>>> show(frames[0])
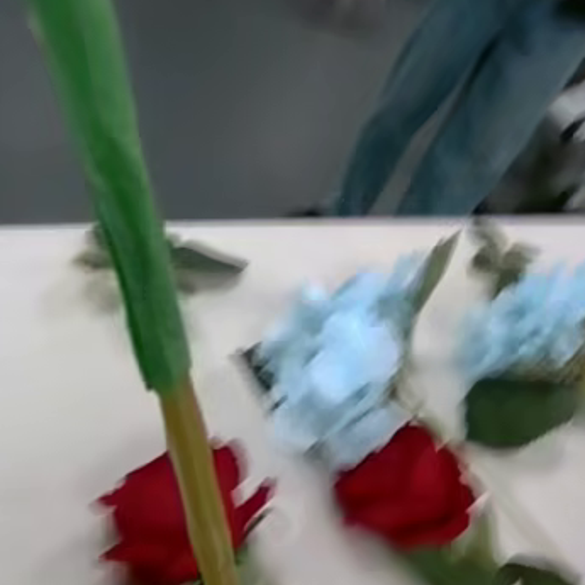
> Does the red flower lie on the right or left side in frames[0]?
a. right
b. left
a
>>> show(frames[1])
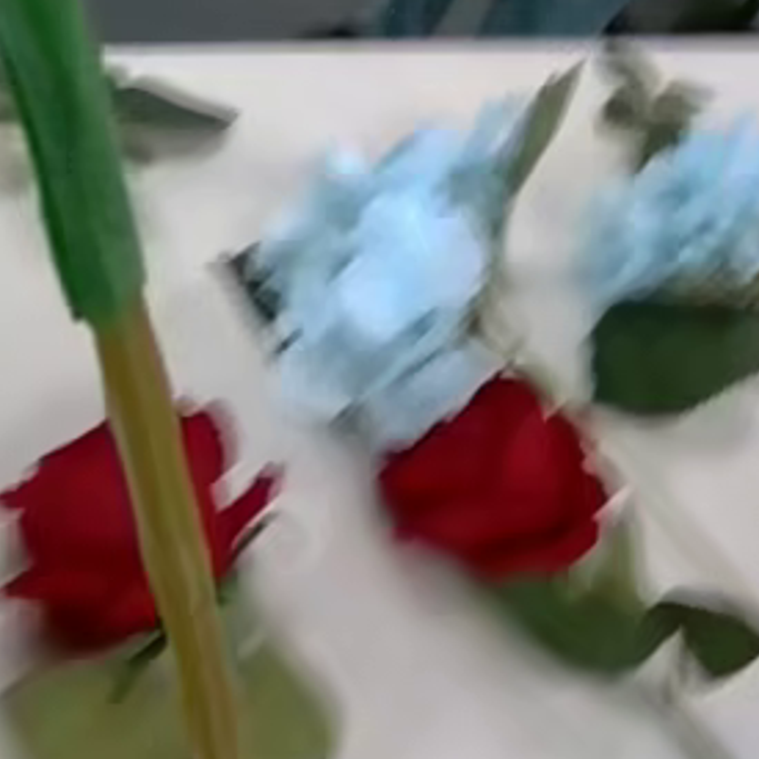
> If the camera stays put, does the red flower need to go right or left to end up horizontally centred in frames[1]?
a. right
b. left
b
